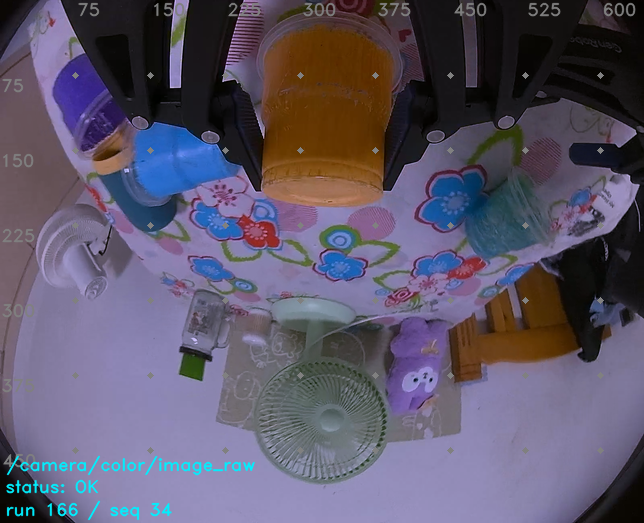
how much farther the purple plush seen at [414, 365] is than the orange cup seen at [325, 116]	14.4 in
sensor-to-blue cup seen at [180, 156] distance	5.5 in
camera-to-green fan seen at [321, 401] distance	12.1 in
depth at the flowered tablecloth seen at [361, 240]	11.5 in
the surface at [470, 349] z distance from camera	20.0 in
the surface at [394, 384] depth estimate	17.9 in
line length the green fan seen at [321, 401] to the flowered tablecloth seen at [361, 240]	9.3 in
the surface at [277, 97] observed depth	3.6 in
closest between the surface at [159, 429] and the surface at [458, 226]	The surface at [458, 226]
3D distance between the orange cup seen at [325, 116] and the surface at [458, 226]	9.1 in
